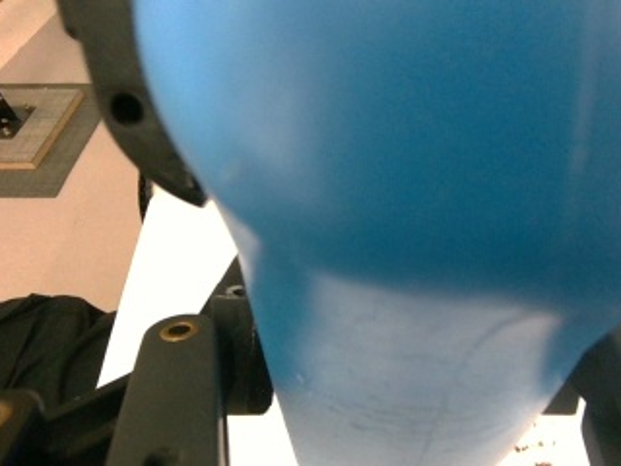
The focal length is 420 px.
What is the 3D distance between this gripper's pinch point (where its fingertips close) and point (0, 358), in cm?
39.8

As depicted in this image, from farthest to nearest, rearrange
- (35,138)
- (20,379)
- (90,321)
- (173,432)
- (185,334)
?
(35,138), (90,321), (20,379), (185,334), (173,432)

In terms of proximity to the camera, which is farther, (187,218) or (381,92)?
(187,218)

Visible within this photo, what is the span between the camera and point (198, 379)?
2.52 inches

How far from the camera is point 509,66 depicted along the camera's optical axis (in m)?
0.032

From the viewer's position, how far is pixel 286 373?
0.072 meters

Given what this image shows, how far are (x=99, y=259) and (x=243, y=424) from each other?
105.4cm

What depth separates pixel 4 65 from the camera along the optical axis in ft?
5.922

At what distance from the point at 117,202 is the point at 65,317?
0.944m

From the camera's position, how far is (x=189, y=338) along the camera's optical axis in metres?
0.073

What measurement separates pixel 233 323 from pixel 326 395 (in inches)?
0.94

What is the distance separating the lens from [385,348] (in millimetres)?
54

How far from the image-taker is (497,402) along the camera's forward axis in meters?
0.064

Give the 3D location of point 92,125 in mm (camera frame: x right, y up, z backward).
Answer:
(-762, 379, -1540)

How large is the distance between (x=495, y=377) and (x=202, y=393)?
4.2 cm

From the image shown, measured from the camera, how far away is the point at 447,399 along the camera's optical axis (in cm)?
6.2

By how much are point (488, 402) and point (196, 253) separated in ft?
0.893

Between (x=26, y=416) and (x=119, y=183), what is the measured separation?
139.9cm

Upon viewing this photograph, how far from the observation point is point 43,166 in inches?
55.40

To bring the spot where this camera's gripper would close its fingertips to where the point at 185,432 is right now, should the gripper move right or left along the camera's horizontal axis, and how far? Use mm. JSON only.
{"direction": "left", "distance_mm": 34}

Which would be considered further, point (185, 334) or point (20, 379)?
point (20, 379)

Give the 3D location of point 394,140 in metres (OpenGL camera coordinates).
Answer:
(0.007, 0.008, -0.036)

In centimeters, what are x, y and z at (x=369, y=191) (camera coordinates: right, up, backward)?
(0.6, 0.4, -3.9)

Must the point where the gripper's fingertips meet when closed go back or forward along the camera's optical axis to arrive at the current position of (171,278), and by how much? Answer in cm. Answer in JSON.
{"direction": "forward", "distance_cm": 18.9}

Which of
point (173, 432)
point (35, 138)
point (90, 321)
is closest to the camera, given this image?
point (173, 432)

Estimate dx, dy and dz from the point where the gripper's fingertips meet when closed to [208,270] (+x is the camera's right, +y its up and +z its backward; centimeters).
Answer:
(-8.8, -2.0, -19.0)

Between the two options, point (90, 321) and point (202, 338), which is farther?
point (90, 321)
